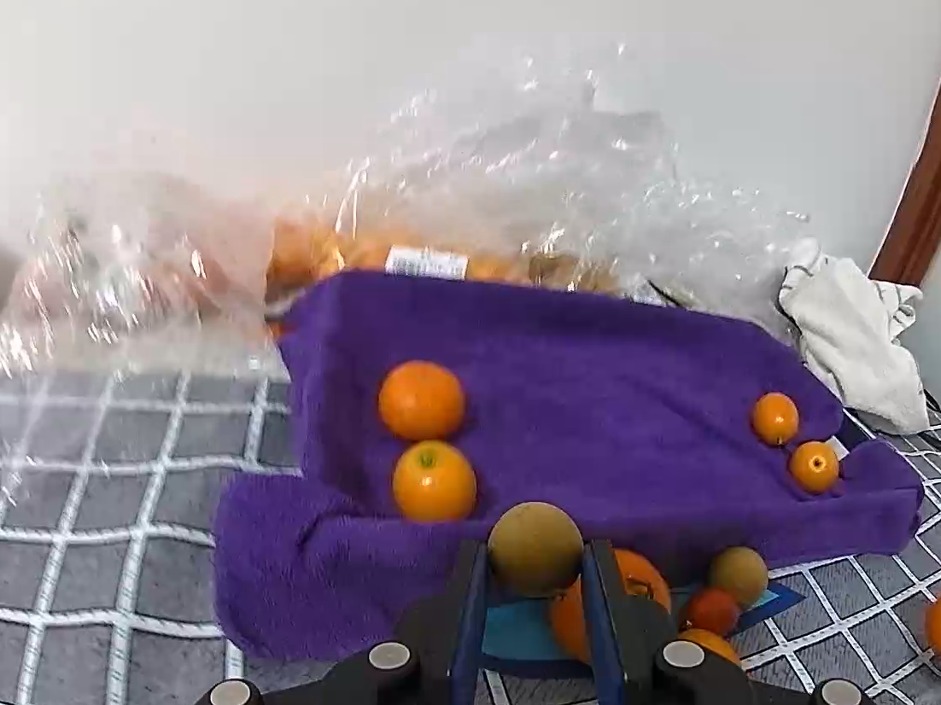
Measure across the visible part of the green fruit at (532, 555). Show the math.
True size ≈ 2.2 cm
Edges: (521, 595), (547, 503)
Size in the image = √((547 − 521)² + (595 − 503)²) = 96 px
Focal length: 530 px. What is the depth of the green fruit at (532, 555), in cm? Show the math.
Depth = focal length × true size / size in the image = 530 × 2.2 / 96 = 12.1 cm
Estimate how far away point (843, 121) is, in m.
0.468
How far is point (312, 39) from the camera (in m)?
0.298
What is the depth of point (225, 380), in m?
0.236
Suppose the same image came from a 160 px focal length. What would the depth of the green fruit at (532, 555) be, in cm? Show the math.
Depth = focal length × true size / size in the image = 160 × 2.2 / 96 = 3.7 cm
